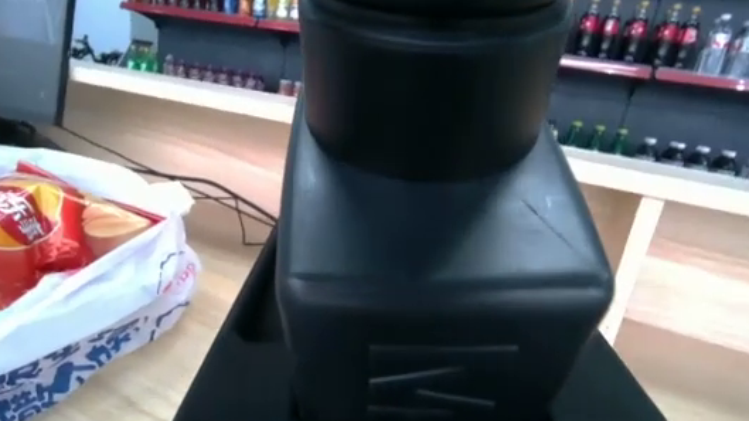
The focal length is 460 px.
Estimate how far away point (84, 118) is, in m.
0.733
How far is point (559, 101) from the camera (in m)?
1.692
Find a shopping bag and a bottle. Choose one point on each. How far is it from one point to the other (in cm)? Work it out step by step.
Shopping bag: pixel (92, 313), depth ≈ 28.4 cm
Bottle: pixel (687, 55), depth ≈ 150.1 cm
Offset in the image plane ≈ 136.9 cm
Depth offset = 150.1 - 28.4 = 121.7 cm
Total distance = √(offset in the image plane² + depth offset²) = √(136.9² + 121.7²) = 183.2 cm
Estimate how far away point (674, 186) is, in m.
0.385
